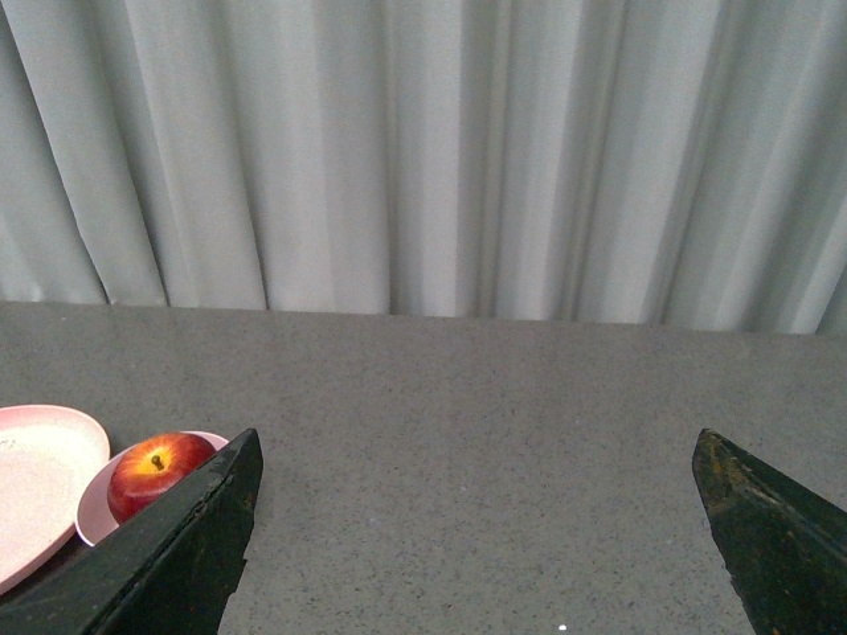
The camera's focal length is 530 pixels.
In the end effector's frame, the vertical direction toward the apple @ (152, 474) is down.
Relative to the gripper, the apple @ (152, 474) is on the left.
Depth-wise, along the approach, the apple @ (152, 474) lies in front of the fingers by 0.197 meters.
